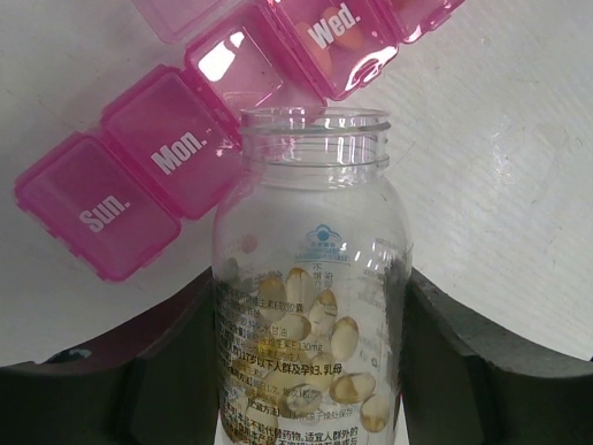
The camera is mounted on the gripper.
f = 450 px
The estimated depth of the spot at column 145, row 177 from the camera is 12.7cm.
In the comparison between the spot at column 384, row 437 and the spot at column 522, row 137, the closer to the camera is the spot at column 384, row 437.
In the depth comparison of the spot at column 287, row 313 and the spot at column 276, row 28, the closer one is the spot at column 287, row 313.
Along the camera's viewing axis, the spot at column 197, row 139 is 12.8cm out.
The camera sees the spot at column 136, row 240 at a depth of 13.1cm.
